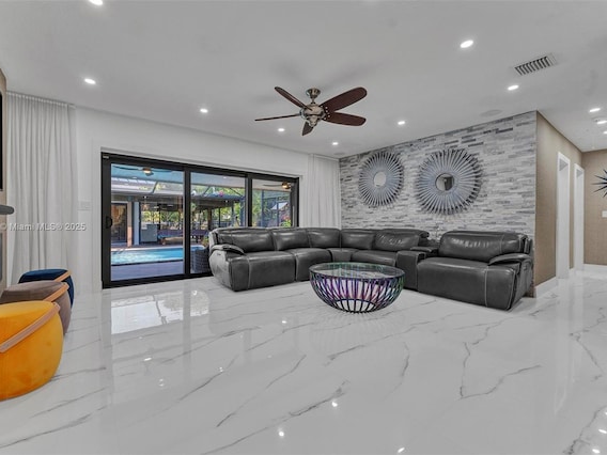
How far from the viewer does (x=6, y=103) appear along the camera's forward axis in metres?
3.05

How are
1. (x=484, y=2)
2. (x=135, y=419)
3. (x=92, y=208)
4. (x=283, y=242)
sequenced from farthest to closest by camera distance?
(x=283, y=242) → (x=92, y=208) → (x=484, y=2) → (x=135, y=419)

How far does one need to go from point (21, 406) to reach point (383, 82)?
3765 mm

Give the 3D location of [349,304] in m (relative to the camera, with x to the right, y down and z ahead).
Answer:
(0.46, 0.79, 2.95)

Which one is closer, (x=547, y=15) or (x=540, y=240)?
(x=547, y=15)

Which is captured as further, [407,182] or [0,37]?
[407,182]

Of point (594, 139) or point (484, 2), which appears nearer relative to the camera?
point (484, 2)

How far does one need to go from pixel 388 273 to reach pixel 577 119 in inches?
143

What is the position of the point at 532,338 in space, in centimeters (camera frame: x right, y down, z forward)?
(184, 89, 241)

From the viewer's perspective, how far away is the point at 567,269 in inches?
199

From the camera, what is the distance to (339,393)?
1.57 metres

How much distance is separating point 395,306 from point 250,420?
90.4 inches

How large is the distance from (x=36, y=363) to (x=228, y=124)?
144 inches

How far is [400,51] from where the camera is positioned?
2570 mm

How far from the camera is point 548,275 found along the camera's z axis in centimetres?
432

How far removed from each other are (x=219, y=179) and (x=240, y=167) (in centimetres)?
46

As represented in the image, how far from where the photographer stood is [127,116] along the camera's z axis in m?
3.97

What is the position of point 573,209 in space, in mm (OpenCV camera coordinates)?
(4849, -317, 5431)

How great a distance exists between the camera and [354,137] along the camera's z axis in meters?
5.07

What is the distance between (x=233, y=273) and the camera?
375 cm

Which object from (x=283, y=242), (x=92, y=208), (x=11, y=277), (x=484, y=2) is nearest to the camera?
(x=484, y=2)

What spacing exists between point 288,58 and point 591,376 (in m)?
3.18

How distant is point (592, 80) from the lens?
3076mm
